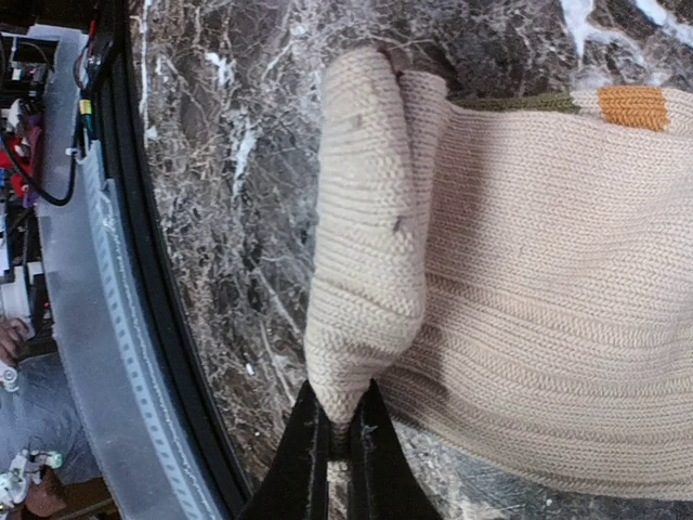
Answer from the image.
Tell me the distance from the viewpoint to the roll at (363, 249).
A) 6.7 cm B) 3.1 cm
A
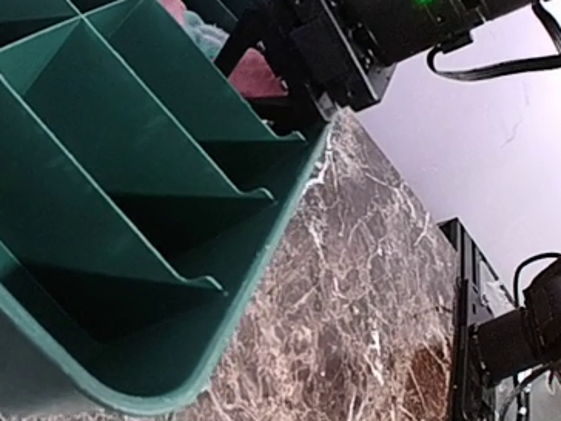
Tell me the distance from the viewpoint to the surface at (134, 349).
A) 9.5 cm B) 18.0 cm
B
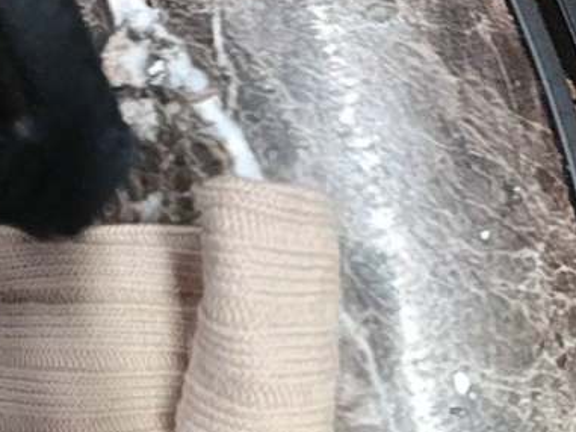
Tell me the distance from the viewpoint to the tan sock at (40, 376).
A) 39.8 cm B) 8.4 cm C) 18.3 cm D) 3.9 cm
B
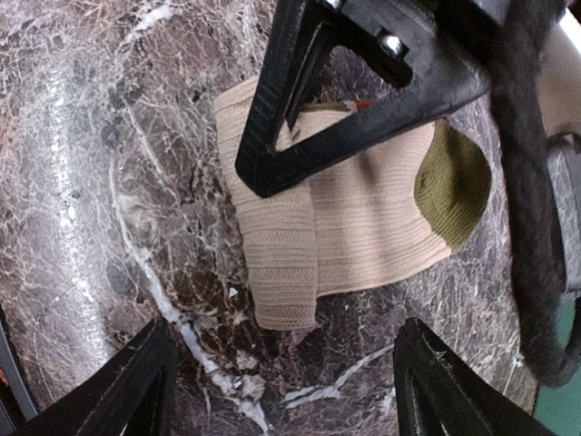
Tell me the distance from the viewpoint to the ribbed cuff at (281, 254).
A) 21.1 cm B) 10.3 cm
B
